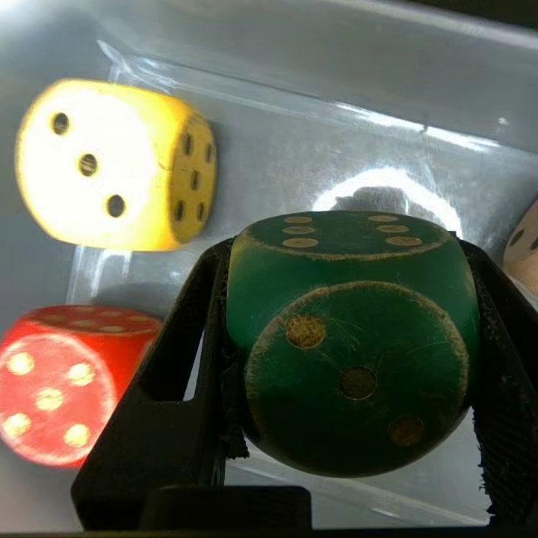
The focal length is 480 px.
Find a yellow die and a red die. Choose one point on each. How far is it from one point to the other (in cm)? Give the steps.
Yellow die: at (116, 165), depth ≈ 14.6 cm
Red die: at (55, 381), depth ≈ 16.1 cm
Difference across the image ≈ 7.4 cm
Depth difference = 16.1 - 14.6 = 1.5 cm
Distance = √(difference across the image² + depth difference²) = √(7.4² + 1.5²) = 7.6 cm
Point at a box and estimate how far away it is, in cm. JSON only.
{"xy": [280, 90], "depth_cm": 18.4}
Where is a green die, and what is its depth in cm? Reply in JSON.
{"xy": [351, 344], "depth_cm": 7.6}
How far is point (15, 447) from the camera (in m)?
0.166
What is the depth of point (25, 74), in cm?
16.3
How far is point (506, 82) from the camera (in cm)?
14.0
